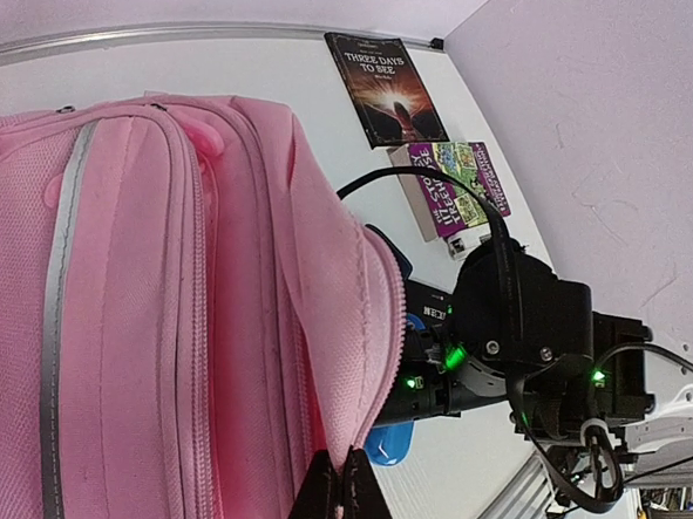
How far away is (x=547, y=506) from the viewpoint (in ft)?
1.601

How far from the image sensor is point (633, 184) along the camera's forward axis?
0.555 meters

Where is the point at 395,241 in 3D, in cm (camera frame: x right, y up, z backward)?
(6.0, 2.2, -48.8)

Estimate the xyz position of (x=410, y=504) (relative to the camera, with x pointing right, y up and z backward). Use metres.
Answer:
(0.073, -0.276, -0.388)

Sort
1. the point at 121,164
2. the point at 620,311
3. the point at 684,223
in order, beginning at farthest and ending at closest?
the point at 620,311 → the point at 684,223 → the point at 121,164

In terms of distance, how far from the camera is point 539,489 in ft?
1.608

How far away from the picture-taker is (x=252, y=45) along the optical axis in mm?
467

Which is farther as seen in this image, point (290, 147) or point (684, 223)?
point (684, 223)

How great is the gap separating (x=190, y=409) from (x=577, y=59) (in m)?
0.754

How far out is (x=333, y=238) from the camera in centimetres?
11.0

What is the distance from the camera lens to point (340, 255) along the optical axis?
0.353 feet

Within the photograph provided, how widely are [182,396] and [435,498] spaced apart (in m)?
0.403

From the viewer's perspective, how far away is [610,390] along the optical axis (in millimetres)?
192

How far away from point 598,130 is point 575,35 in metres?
0.176

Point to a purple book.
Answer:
[454, 185]

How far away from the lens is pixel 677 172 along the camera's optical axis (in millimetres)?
487

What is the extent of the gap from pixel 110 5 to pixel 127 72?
0.309 ft

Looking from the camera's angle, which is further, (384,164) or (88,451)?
(384,164)

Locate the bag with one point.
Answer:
[155, 314]
